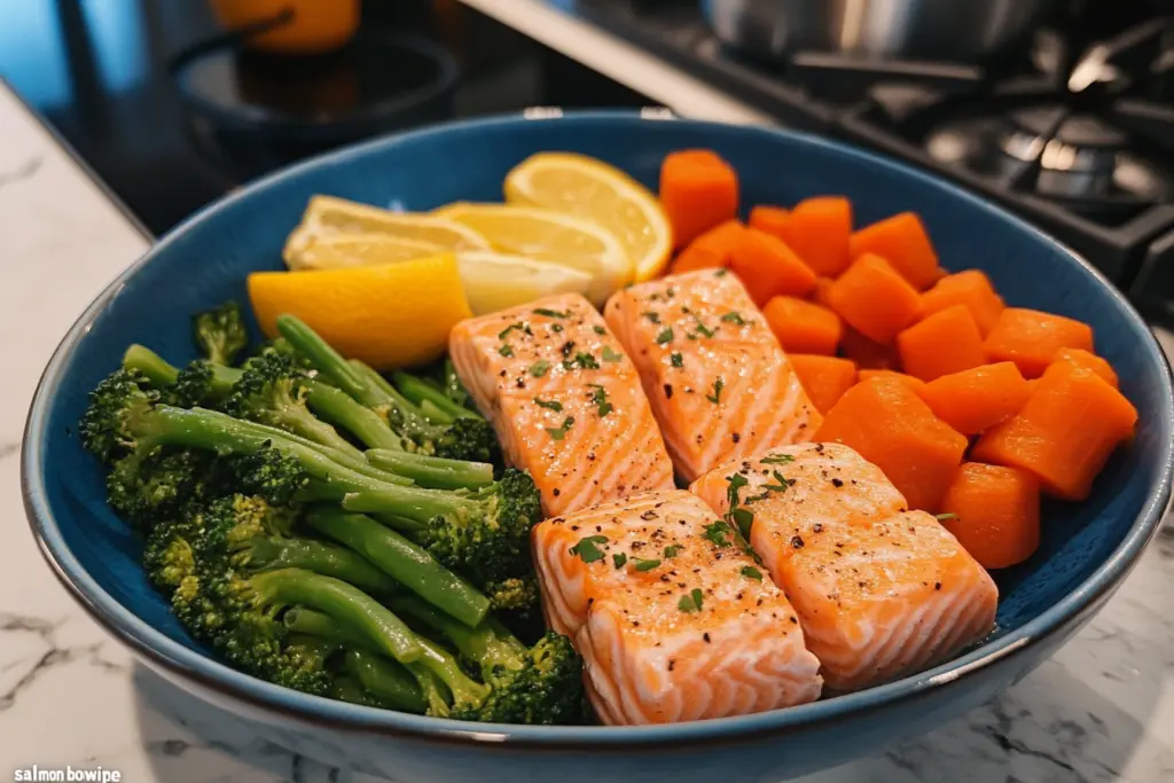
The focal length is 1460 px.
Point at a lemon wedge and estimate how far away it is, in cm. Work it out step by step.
Pixel: (370, 306)
Opposite edges: (250, 299), (471, 313)
Span in the image = sqrt((471 - 250)^2 + (313 - 299)^2) = 221 px
True span: about 6.5 cm
Distance from the camera = focal length * true span / span in the image = 1460 * 6.5 / 221 = 42.9 cm
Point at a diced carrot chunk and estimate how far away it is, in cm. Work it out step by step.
Pixel: (1063, 431)
Opposite edges: (984, 461), (1124, 397)
Span in the image = sqrt((1124 - 984)^2 + (461 - 397)^2) = 154 px
True span: about 4.0 cm
Distance from the camera = focal length * true span / span in the image = 1460 * 4.0 / 154 = 37.9 cm
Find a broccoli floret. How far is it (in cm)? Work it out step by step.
Pixel: (468, 526)
Opposite edges: (345, 498), (529, 540)
Span in the image = sqrt((529 - 345)^2 + (540 - 498)^2) = 189 px
True span: about 4.6 cm
Distance from the camera = focal length * true span / span in the image = 1460 * 4.6 / 189 = 35.5 cm
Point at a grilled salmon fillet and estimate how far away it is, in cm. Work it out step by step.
Pixel: (854, 561)
Opposite edges: (735, 462), (956, 650)
Span in the image = sqrt((956 - 735)^2 + (650 - 462)^2) = 290 px
True span: about 6.9 cm
Distance from the camera = focal length * true span / span in the image = 1460 * 6.9 / 290 = 34.7 cm
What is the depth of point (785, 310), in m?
0.44
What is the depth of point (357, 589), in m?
0.35
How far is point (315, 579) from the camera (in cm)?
35.4
